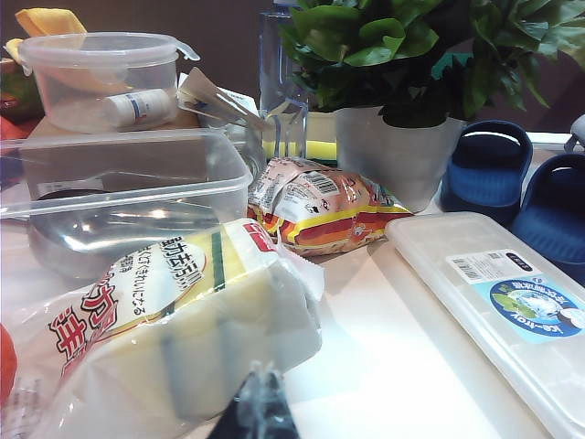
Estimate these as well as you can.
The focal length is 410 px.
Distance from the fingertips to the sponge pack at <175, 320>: 13.1cm.
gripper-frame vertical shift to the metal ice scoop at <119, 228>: 8.5cm down.
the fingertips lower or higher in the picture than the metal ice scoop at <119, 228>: Lower.
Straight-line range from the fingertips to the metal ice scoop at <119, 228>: 24.6cm.
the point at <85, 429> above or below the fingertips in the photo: Below.
